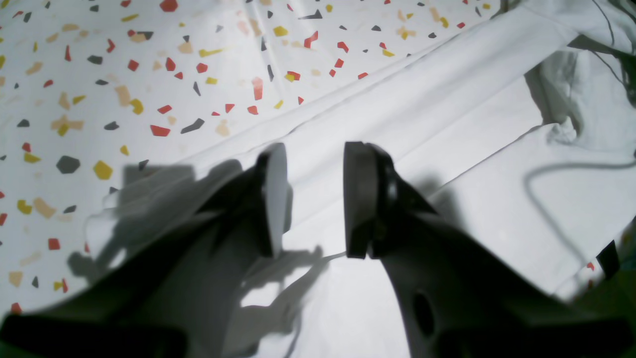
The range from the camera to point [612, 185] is 0.285m.
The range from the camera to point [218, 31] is 0.234m.
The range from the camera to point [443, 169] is 0.254m.
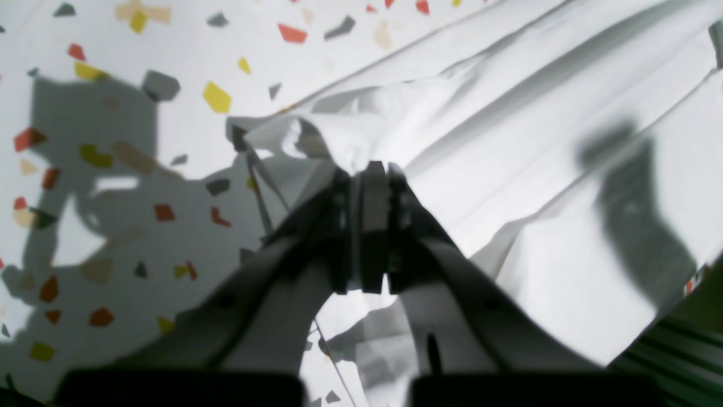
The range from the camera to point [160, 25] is 0.135m.
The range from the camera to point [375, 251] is 0.095m.
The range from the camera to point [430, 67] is 0.173m.
